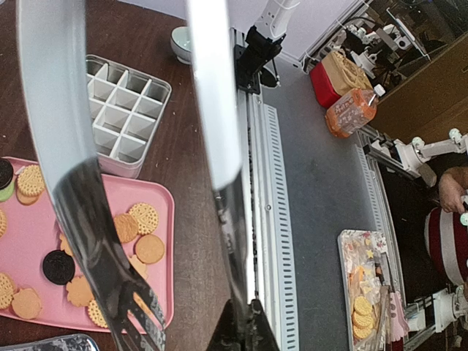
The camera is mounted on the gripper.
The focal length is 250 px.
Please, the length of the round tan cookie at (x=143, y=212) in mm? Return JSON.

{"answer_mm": 46}

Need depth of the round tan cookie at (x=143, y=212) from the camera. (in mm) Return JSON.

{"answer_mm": 335}

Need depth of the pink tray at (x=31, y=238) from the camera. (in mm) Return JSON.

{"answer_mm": 244}

